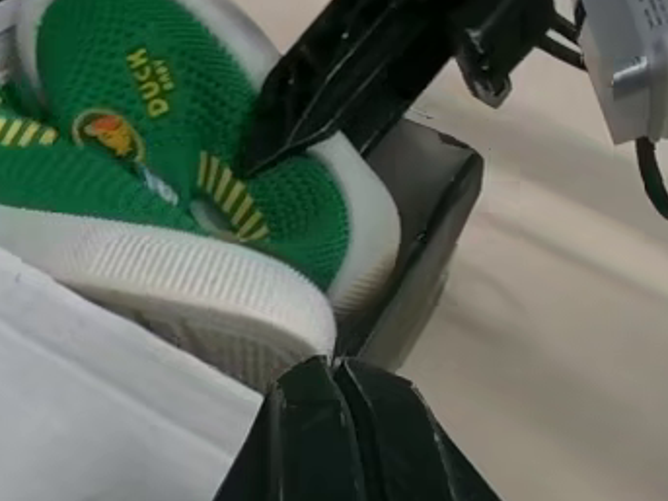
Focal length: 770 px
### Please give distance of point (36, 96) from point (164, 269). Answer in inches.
3.8 in.

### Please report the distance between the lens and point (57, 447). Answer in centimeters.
14.5 cm.

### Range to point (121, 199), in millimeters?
193 mm.

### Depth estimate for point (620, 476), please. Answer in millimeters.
276 mm.

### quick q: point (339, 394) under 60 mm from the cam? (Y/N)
N.

